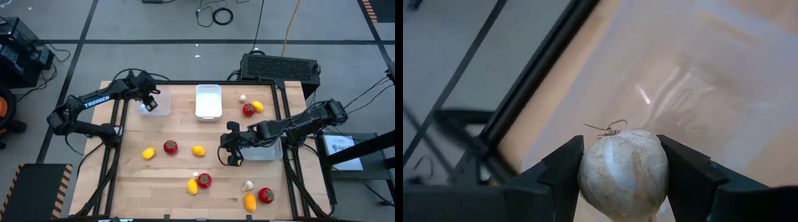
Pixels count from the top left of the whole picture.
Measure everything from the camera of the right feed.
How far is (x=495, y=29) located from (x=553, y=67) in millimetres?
1372

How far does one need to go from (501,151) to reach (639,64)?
8.42 inches

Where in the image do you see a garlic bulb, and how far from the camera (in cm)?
[624, 172], 7.7 cm

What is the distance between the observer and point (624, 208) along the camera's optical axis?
77mm

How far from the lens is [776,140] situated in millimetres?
181

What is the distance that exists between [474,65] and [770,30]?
5.312 ft

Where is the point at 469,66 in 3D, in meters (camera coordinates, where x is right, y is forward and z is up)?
(-0.942, 1.406, 0.327)

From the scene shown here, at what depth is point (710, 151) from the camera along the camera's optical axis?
0.646 feet

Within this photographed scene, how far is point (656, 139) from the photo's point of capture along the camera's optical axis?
0.093m

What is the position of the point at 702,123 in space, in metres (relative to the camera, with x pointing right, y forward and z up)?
(0.100, 0.200, -0.011)

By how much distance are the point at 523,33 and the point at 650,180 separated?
1.408m

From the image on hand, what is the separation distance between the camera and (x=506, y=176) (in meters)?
0.253

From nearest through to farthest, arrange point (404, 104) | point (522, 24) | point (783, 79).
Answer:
point (783, 79) < point (522, 24) < point (404, 104)

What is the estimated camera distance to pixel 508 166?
0.265 meters

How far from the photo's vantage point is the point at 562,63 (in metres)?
0.247

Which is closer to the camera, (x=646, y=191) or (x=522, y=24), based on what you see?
(x=646, y=191)

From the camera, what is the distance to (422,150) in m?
1.545

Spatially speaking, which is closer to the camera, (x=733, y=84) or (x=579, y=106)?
(x=733, y=84)
